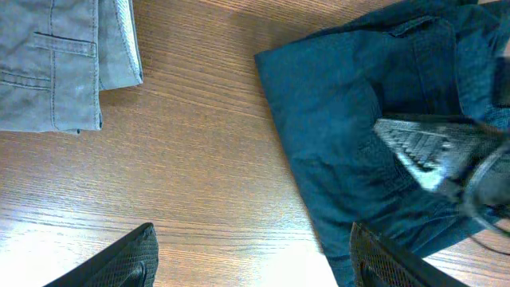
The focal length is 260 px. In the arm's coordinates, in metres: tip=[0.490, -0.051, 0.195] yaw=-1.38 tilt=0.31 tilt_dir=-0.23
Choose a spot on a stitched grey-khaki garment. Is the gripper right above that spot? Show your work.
Stitched grey-khaki garment: at (48, 64)
Where the gripper would land: (232, 142)
Offset right in the image ≈ -0.157 m
Offset up in the image ≈ 0.076 m
Image right, in the arm's axes = (cos(yaw), sin(yaw)) = (cos(-1.38), sin(-1.38)) = (0.190, -0.982)
Image up, in the arm's axes = (-sin(yaw), cos(yaw)) = (0.982, 0.190)
Move = offset right × image right + offset up × image up = -0.157 × (0.190, -0.982) + 0.076 × (0.982, 0.190) = (0.045, 0.169) m
Goal = tip + move = (0.490, -0.051) + (0.045, 0.169) = (0.535, 0.118) m
Length of the move = √(0.045² + 0.169²) = 0.175 m
Lined up (within 0.02 m)? 0.175 ≥ 0.02, so no
